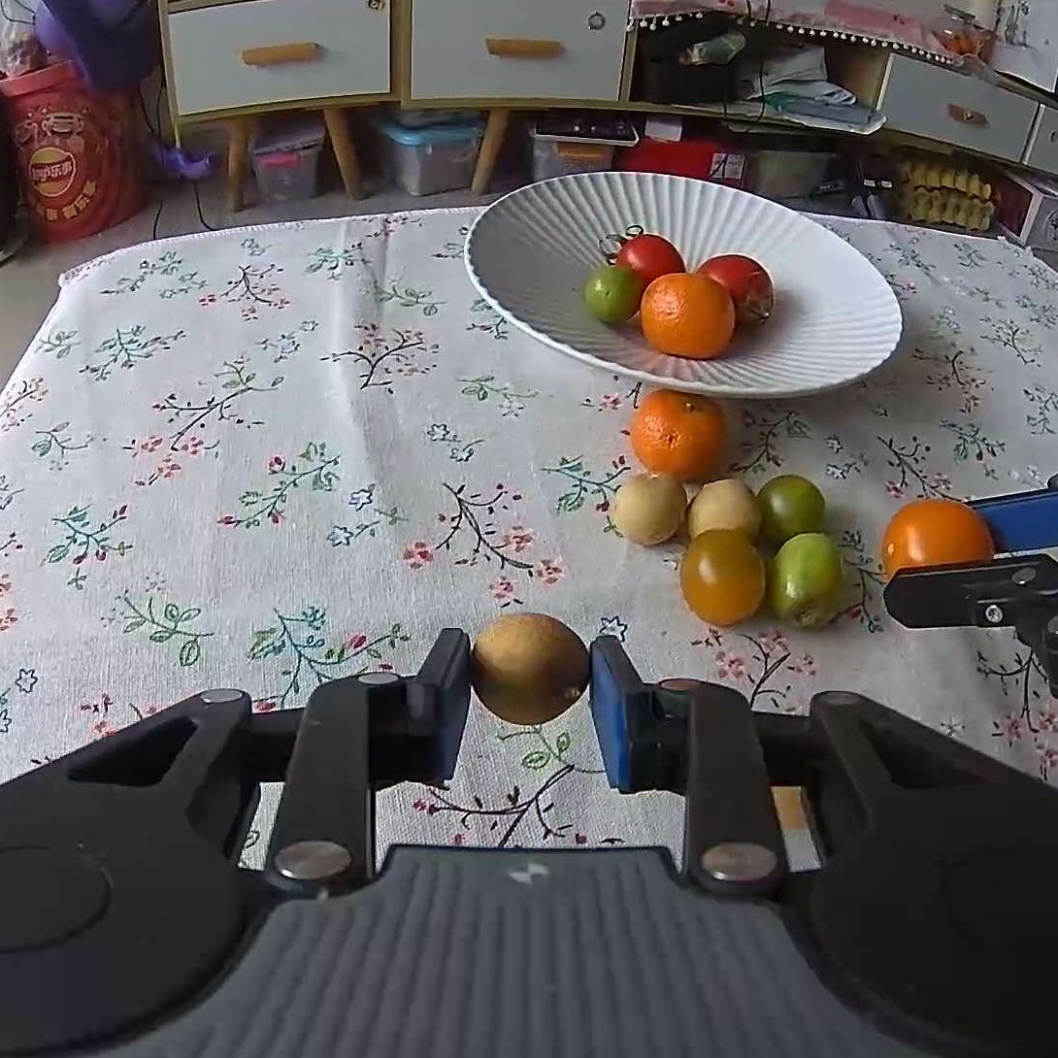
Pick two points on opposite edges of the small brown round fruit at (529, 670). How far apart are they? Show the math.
Real span ≈ 2.4 cm
Edge pixels: (529, 613), (529, 725)
Span in the image = 725 − 613 = 112 px
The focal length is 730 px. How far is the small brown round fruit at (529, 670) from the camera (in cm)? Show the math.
Depth = focal length × real span / span in the image = 730 × 2.4 / 112 = 15.6 cm
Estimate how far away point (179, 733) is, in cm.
8.7
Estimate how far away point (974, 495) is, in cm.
29.0
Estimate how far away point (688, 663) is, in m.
0.22
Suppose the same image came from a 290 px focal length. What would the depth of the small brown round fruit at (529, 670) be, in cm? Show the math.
Depth = focal length × real span / span in the image = 290 × 2.4 / 112 = 6.2 cm
